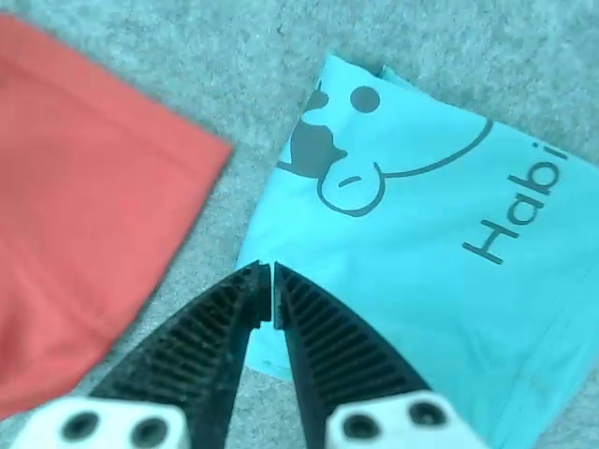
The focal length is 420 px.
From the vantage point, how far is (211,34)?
6.61 inches

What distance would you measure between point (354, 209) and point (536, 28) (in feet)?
0.342

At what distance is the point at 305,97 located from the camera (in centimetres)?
17.8

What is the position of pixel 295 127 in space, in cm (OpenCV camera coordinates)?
(0.0, -3.7, 17.3)

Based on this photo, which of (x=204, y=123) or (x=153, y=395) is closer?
(x=153, y=395)

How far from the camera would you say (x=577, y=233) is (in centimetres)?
18.0

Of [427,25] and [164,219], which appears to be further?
[164,219]

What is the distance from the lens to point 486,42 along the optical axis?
0.572ft

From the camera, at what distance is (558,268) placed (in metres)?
0.186

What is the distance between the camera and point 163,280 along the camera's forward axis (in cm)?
20.1

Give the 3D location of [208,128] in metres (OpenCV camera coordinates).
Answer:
(-0.036, -0.038, 0.180)

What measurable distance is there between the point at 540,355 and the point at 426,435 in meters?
0.156

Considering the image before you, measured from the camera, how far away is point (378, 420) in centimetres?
7.4

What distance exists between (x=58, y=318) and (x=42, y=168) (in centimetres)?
7.3

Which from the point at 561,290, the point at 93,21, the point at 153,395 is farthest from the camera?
the point at 561,290

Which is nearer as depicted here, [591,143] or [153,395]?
[153,395]

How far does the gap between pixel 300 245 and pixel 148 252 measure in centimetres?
7.2

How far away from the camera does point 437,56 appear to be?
0.574ft

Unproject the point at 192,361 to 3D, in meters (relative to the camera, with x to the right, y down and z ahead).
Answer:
(-0.022, 0.030, 0.091)

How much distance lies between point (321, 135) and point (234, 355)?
0.312 ft

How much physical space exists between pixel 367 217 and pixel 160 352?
108 mm

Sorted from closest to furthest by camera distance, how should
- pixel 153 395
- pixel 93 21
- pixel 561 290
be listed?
pixel 153 395, pixel 93 21, pixel 561 290

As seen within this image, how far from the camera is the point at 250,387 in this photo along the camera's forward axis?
22.5cm
